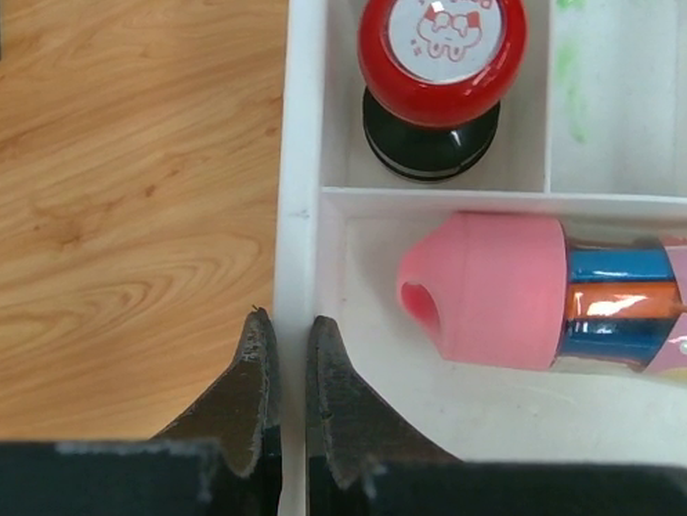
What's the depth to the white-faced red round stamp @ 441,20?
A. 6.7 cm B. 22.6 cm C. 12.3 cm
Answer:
C. 12.3 cm
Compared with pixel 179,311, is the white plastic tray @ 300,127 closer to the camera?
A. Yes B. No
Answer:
A. Yes
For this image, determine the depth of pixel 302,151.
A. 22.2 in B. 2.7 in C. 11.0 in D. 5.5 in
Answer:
D. 5.5 in
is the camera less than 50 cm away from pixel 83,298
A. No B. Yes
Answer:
B. Yes
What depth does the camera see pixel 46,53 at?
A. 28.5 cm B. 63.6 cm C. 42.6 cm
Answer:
C. 42.6 cm
